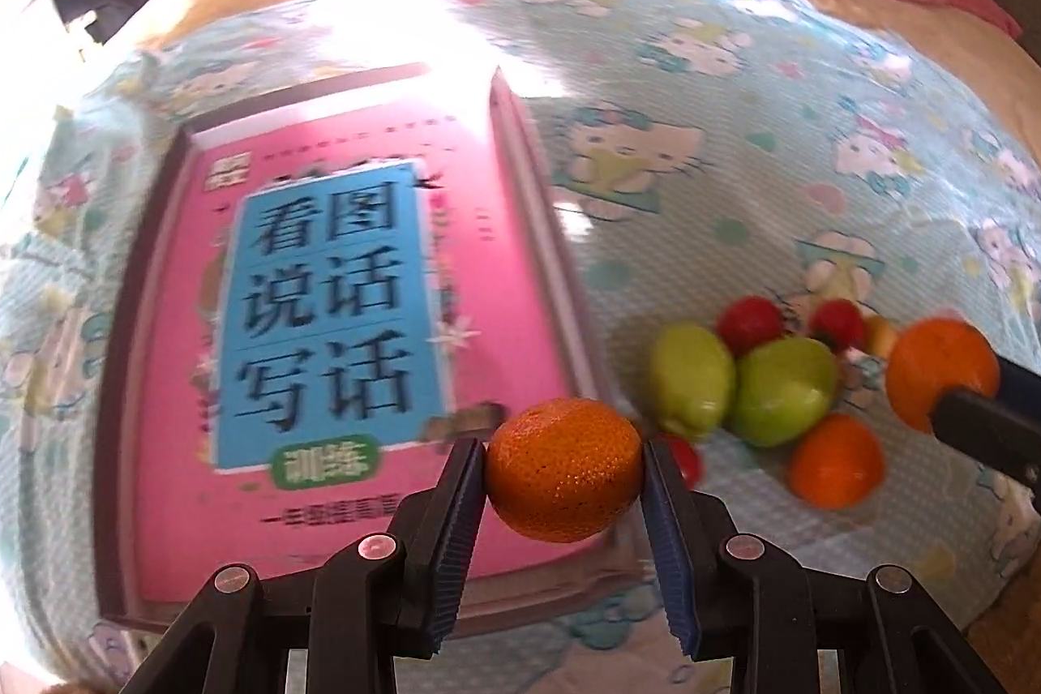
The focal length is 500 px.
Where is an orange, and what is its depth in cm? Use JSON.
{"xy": [563, 470], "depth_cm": 10.8}
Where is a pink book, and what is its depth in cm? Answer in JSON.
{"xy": [318, 320], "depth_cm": 21.3}
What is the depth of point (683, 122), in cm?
32.5
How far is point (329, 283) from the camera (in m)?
0.224
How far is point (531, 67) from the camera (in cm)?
34.4
